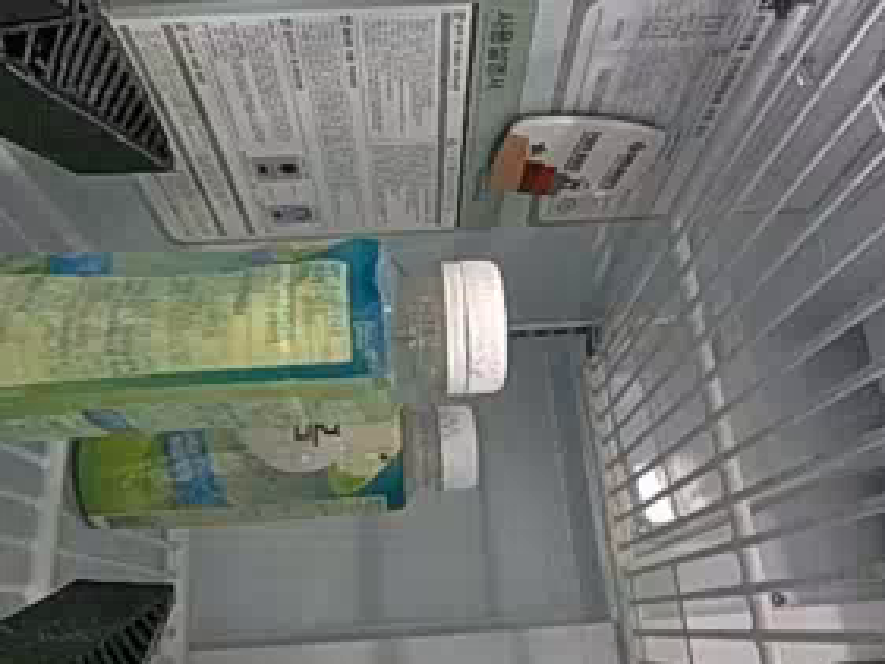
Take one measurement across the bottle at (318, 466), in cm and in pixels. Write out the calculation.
Physical size ≈ 17.7 cm
Endpoints: (73, 490), (477, 452)
Apparent size = √((477 − 73)² + (490 − 452)²) = 406 px
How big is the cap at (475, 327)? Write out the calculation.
Physical size ≈ 3.8 cm
Endpoints: (475, 262), (475, 394)
Apparent size = 394 − 262 = 132 px
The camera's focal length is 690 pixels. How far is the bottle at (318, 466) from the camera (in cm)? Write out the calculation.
Distance from the camera = focal length × physical size ÷ apparent size = 690 × 17.7 ÷ 406 = 30.1 cm
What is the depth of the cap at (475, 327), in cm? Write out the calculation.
Distance from the camera = focal length × physical size ÷ apparent size = 690 × 3.8 ÷ 132 = 19.9 cm
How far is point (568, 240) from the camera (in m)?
0.359
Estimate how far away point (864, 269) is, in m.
0.419
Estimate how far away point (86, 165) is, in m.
0.169
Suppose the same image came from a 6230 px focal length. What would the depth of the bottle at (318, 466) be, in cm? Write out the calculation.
Distance from the camera = focal length × physical size ÷ apparent size = 6230 × 17.7 ÷ 406 = 271.6 cm
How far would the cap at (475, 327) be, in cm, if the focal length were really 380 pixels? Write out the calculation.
Distance from the camera = focal length × physical size ÷ apparent size = 380 × 3.8 ÷ 132 = 10.9 cm
